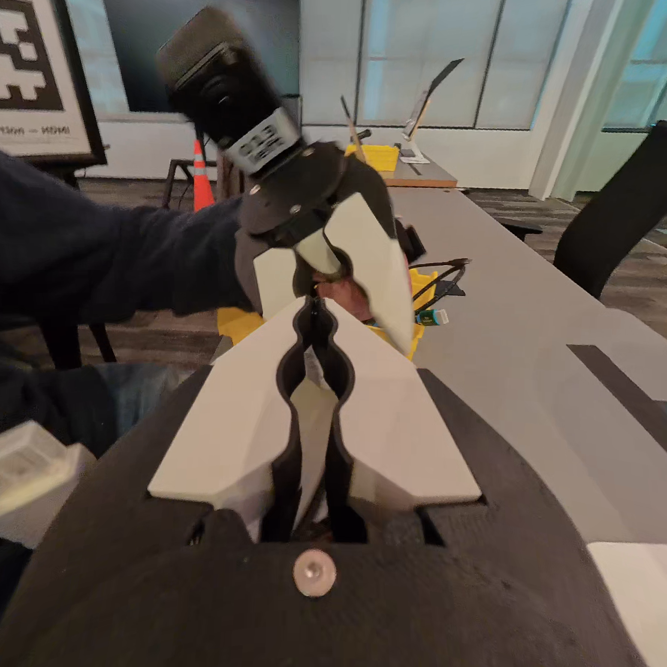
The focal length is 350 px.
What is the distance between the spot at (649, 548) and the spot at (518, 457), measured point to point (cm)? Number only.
38.1
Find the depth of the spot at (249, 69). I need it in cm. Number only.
15.8
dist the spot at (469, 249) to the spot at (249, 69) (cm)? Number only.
94.1
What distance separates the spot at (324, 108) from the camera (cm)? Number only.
451.9
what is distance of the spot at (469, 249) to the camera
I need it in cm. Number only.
99.5
